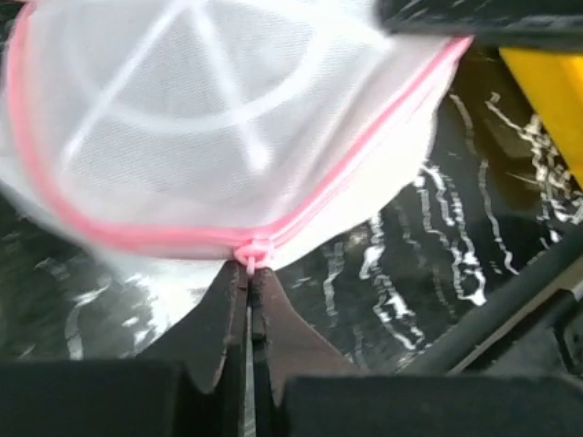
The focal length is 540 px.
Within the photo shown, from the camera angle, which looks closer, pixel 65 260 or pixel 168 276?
pixel 65 260

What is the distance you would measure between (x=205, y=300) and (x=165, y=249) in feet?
0.122

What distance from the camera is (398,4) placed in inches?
6.90

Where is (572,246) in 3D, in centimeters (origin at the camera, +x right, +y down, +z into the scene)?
(21.6, 2.2, 42.5)

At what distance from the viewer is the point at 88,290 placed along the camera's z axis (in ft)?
0.848

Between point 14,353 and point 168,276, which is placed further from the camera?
point 168,276

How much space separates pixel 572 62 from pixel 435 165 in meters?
0.097

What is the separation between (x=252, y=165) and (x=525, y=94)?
295 millimetres

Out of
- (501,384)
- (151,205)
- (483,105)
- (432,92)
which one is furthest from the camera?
(483,105)

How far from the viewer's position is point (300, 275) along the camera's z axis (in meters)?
0.312

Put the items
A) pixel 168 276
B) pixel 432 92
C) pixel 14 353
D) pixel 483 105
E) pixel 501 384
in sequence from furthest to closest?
pixel 483 105
pixel 168 276
pixel 14 353
pixel 432 92
pixel 501 384

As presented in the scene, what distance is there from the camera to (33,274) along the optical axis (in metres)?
0.246

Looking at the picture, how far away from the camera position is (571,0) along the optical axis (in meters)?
0.161

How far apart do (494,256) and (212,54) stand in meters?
0.288

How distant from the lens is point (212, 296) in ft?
0.377

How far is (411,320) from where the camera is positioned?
1.156ft

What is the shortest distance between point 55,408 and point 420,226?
0.332m

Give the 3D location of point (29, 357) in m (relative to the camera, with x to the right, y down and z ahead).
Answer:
(-0.125, 0.066, 0.248)

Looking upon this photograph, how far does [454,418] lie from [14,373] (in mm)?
28

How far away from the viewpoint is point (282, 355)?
8.4 centimetres

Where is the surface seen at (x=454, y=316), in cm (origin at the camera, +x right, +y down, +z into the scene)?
(10.9, 6.6, 36.9)

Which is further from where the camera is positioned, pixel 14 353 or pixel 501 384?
pixel 14 353

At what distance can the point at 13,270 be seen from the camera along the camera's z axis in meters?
0.242
